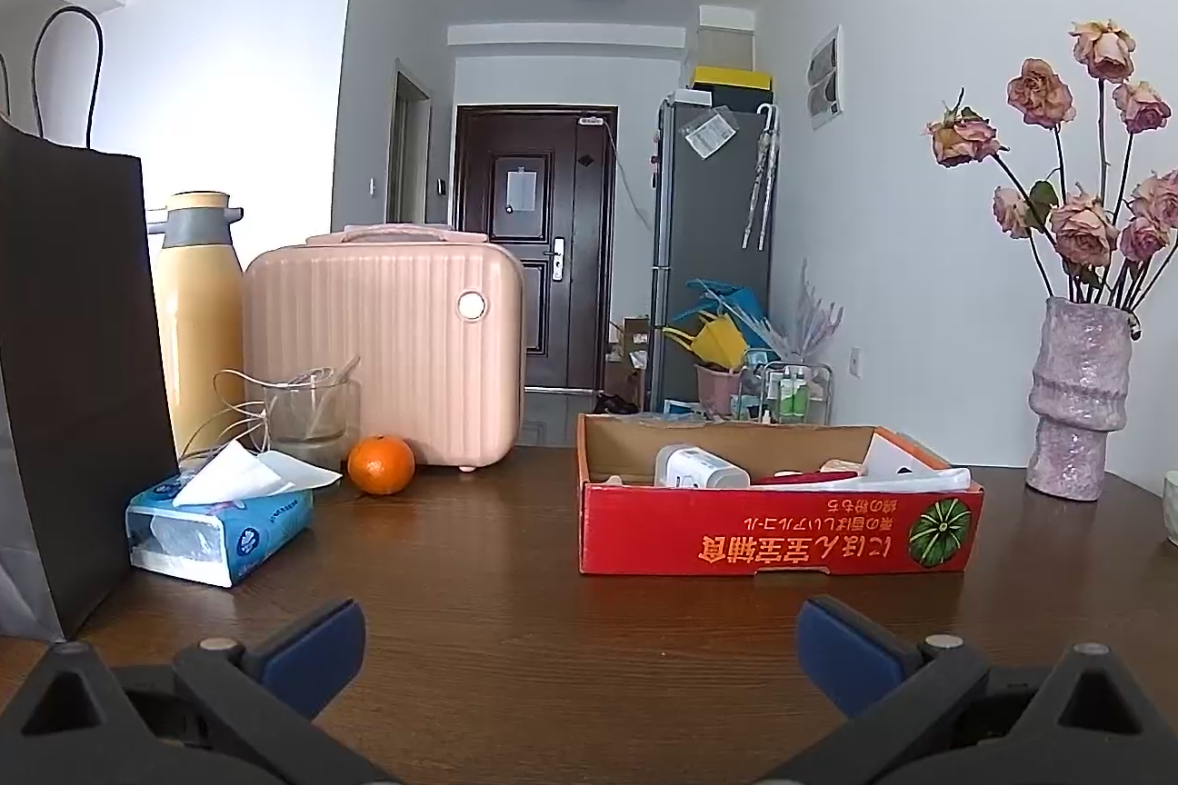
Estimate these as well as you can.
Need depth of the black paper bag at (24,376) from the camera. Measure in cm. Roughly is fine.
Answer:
30 cm.
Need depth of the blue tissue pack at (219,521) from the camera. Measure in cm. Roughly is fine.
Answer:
41 cm.
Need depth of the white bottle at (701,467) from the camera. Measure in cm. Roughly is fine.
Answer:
55 cm.
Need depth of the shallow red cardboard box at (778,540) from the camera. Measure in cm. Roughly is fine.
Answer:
48 cm.
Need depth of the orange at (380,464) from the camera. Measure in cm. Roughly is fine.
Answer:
61 cm.
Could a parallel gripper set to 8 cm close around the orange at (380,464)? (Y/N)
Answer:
Y.
